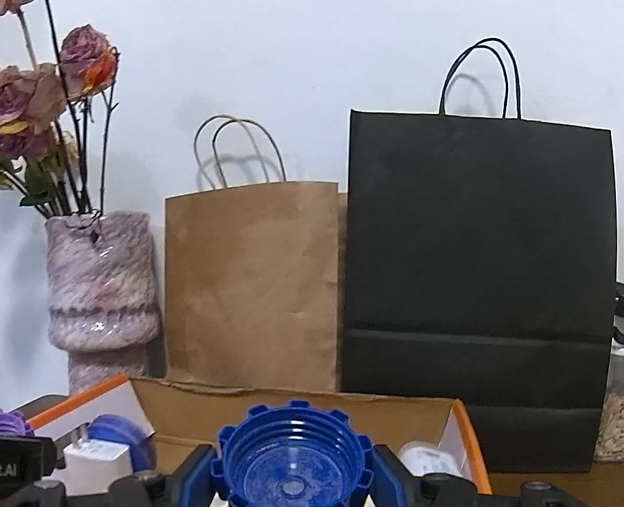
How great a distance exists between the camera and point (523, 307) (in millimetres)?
373

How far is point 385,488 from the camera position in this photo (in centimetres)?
10.4

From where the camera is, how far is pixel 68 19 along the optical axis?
1.906ft

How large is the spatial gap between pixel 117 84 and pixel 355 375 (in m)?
0.49

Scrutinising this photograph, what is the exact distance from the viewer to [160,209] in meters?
0.56

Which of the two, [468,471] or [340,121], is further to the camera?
[340,121]

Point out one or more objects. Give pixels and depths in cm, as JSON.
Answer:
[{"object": "white plug", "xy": [97, 457], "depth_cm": 28.2}, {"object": "blue cap", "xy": [294, 473], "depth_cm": 13.1}]

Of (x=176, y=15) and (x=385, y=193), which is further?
(x=176, y=15)

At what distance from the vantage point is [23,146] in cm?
37.8

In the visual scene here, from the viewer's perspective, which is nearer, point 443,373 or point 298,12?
point 443,373

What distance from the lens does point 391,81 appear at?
50.1 centimetres

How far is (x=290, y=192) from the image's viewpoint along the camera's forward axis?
464 millimetres

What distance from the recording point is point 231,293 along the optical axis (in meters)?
0.47

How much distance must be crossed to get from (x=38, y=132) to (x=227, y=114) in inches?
8.99

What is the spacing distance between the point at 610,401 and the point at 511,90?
35.2 cm

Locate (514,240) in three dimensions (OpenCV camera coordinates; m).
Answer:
(0.176, -0.018, 0.377)

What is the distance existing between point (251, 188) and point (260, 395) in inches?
8.26

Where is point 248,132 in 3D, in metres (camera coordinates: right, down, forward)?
(-0.073, -0.145, 0.533)
